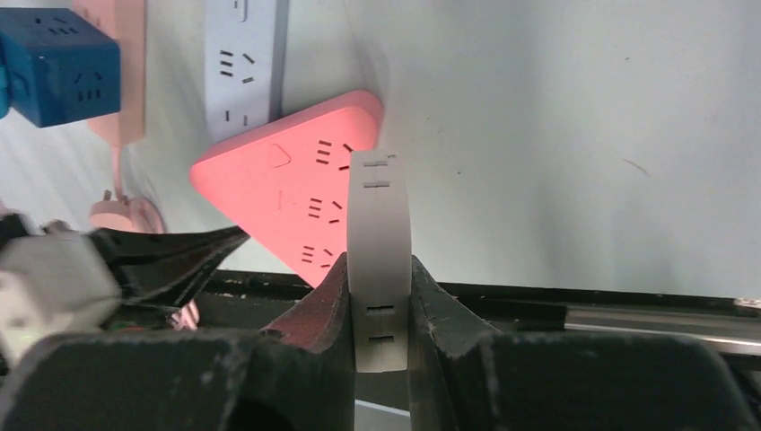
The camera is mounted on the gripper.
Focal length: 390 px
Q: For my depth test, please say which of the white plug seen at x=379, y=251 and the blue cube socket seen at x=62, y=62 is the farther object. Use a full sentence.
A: Depth comparison of the white plug seen at x=379, y=251 and the blue cube socket seen at x=62, y=62: the farther is the blue cube socket.
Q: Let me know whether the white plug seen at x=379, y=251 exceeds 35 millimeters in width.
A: nope
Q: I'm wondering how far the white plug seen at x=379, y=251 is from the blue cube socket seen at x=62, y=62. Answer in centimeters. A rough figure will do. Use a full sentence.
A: The Euclidean distance from the blue cube socket seen at x=62, y=62 to the white plug seen at x=379, y=251 measures 29 centimeters.
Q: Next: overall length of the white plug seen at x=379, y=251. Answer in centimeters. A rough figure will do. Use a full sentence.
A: Along its longest axis, the white plug seen at x=379, y=251 measures 7 centimeters.
